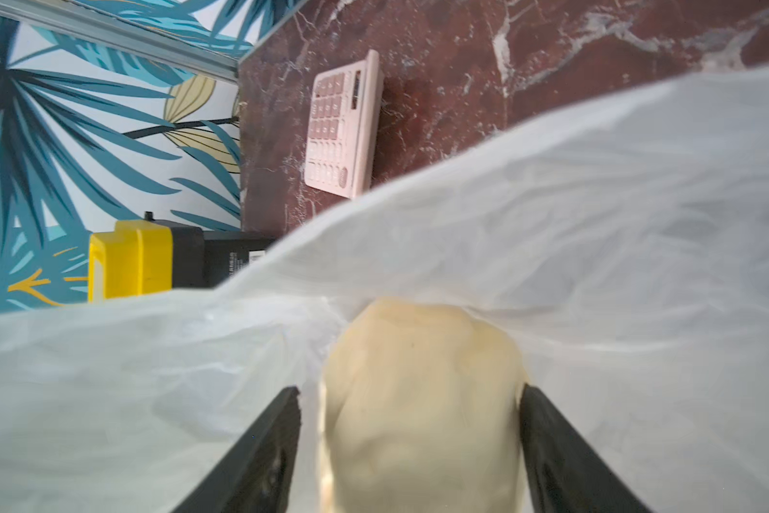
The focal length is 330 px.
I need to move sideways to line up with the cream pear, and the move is 0.4 centimetres right.
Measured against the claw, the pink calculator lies left.
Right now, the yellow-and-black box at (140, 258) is 33.7 centimetres from the gripper tips.
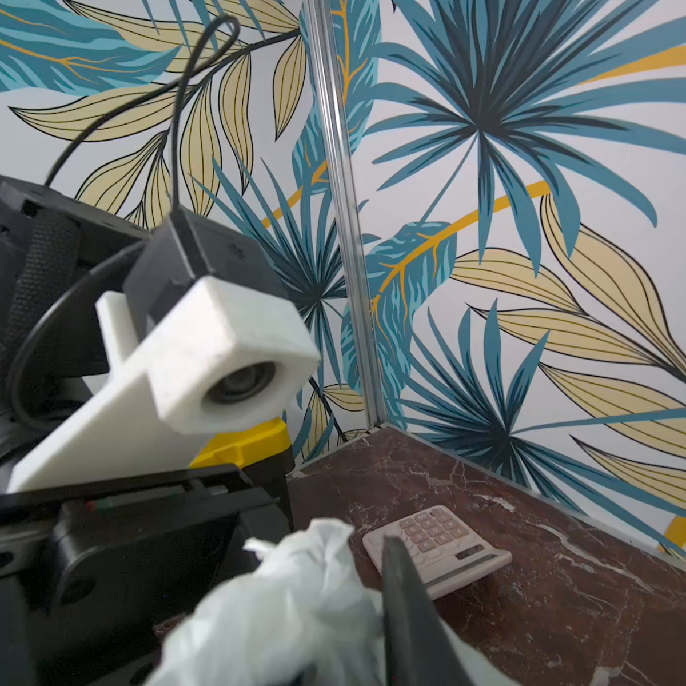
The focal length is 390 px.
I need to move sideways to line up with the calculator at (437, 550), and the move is 9.8 centimetres right.
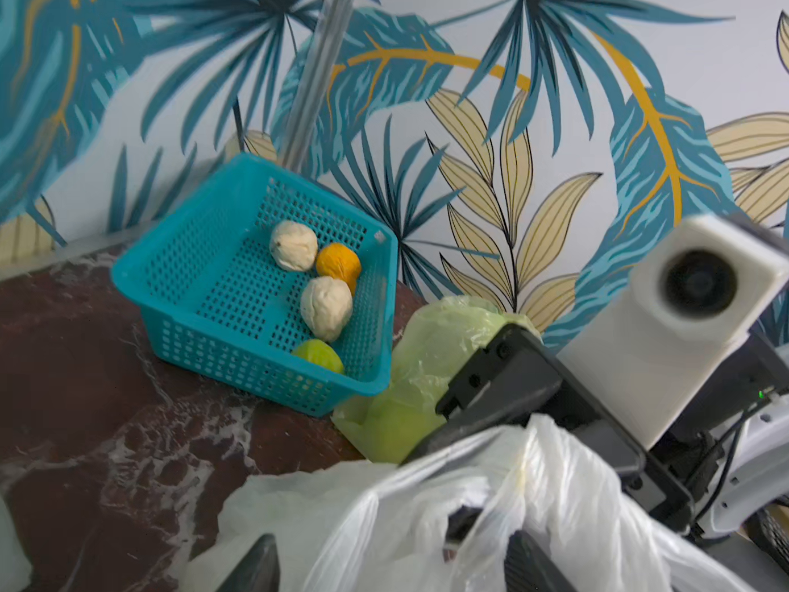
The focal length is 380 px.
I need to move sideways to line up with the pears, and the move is 8.7 centimetres left.
